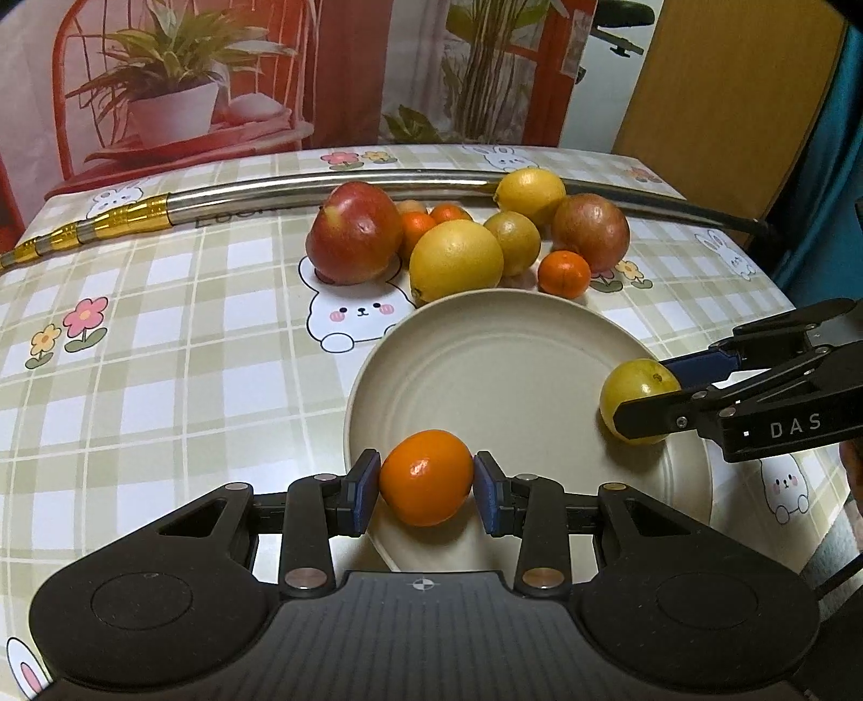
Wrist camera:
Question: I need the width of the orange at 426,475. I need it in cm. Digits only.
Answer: 4

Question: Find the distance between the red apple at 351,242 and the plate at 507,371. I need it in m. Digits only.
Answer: 0.12

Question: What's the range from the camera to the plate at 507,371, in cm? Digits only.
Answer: 23

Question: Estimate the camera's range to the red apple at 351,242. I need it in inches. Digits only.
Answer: 9

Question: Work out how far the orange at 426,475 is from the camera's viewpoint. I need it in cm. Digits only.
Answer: 14

